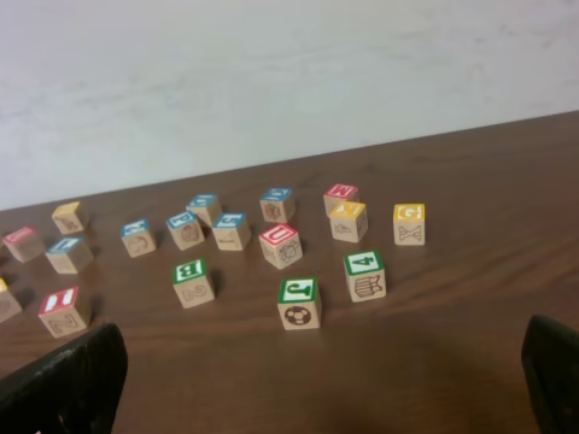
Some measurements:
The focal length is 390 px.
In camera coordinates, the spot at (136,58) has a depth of 0.549 meters.
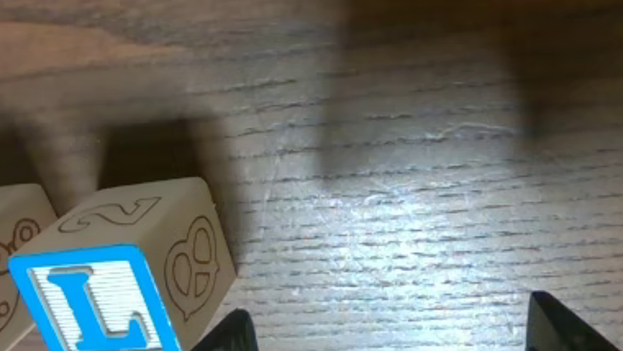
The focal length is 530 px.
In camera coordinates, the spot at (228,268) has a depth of 0.136 meters.
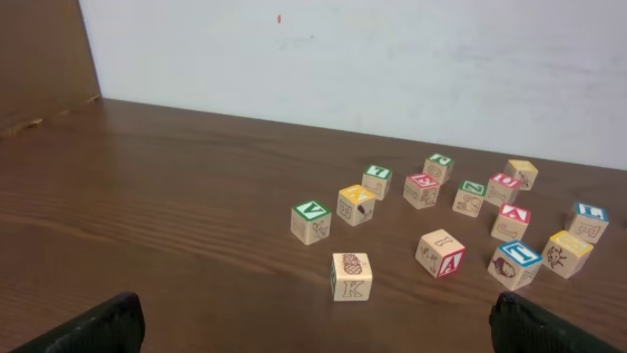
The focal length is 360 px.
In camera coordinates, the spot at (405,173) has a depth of 0.509 meters.
